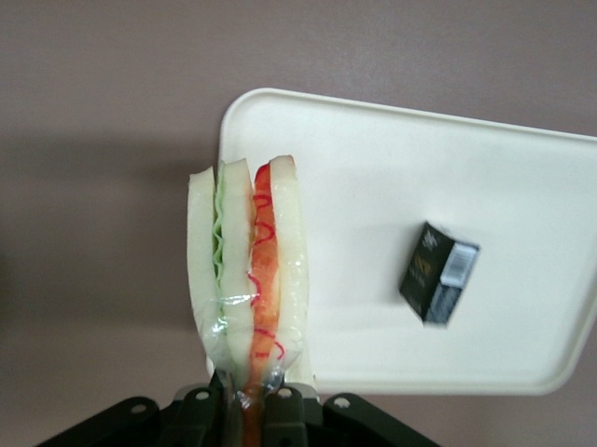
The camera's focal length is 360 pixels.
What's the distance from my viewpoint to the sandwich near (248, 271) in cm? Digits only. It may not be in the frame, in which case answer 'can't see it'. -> 14.3
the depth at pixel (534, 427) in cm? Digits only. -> 41.7
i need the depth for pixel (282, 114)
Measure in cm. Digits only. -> 27.9
